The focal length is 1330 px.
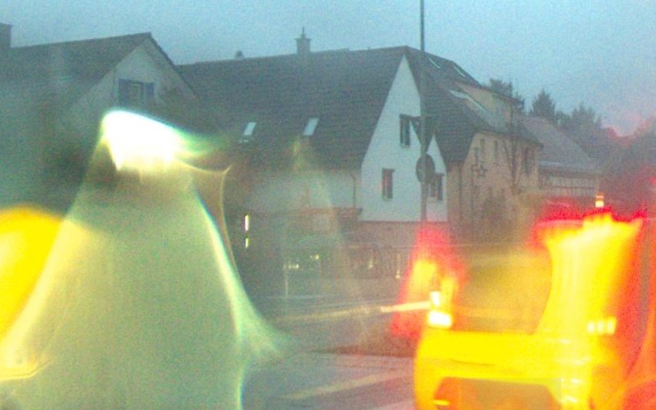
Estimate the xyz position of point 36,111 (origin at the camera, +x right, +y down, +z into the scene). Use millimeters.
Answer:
(-9398, -2863, 43834)

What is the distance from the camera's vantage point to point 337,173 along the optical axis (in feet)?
192

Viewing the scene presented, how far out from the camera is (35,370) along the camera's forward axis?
10.2 m

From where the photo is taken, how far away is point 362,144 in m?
58.4

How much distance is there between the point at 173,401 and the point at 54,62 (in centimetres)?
3678

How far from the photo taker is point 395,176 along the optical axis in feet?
198

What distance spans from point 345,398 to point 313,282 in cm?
1706

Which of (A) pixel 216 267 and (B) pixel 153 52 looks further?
(B) pixel 153 52

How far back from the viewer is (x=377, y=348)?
16867 mm

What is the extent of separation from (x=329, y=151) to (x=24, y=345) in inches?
1924

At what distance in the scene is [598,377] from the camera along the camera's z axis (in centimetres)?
938

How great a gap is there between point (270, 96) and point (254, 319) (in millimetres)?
41970

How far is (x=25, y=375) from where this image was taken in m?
10.2

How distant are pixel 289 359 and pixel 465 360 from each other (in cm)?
675

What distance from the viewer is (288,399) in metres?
12.7

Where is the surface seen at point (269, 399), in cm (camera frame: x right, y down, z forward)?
(-55, 175, 1261)

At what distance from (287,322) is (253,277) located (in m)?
8.65

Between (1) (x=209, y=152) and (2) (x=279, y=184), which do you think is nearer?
(1) (x=209, y=152)

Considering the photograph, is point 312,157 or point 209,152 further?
point 312,157

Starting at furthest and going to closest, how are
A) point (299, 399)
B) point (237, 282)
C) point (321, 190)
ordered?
point (321, 190) → point (237, 282) → point (299, 399)

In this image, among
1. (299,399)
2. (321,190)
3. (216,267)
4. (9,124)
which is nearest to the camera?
(299,399)

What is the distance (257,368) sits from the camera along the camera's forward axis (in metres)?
15.3

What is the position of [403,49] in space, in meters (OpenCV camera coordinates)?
(3.49, -6.83, 61.43)
